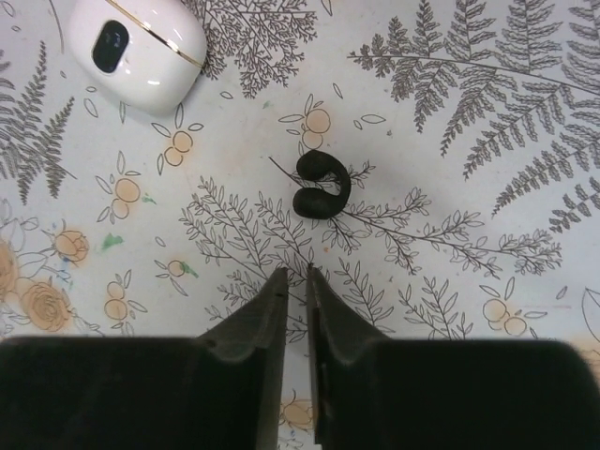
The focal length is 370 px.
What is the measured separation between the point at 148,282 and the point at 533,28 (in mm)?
191

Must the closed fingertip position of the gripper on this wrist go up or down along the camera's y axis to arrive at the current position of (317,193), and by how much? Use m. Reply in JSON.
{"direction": "up", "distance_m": 0.033}

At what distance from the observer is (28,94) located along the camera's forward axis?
17.4cm

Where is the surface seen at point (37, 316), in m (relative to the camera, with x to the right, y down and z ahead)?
(-0.140, 0.047, 0.195)

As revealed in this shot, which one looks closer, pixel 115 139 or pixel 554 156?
pixel 554 156

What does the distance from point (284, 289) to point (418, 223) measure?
60 millimetres

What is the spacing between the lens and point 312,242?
15.9cm

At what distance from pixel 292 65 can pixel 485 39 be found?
72 mm

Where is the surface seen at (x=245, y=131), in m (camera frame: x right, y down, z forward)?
(-0.023, -0.041, 0.157)

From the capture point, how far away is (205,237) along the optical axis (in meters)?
0.168

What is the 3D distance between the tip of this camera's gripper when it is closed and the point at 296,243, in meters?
0.017

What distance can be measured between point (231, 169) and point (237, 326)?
0.090m

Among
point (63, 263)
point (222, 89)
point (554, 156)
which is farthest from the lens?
point (63, 263)

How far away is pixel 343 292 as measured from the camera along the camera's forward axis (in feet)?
0.524

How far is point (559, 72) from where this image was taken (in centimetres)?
13.1

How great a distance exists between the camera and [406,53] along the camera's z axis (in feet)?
0.458

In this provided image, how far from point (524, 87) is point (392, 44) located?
51mm

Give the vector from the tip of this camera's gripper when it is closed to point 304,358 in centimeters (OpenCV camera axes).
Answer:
(0.3, 4.0, 1.9)

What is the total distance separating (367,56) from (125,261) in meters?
0.143

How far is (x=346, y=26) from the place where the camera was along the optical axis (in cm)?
14.2

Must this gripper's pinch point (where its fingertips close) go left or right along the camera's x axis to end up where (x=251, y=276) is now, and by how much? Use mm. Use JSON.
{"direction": "left", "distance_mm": 21}

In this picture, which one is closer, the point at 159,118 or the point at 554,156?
the point at 554,156

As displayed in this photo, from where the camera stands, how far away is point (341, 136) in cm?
14.9

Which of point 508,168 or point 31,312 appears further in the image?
point 31,312

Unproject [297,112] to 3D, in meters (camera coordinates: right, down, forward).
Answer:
(-0.001, -0.048, 0.151)

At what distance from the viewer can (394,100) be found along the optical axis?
0.143 meters

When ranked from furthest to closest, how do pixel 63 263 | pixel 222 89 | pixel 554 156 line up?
1. pixel 63 263
2. pixel 222 89
3. pixel 554 156
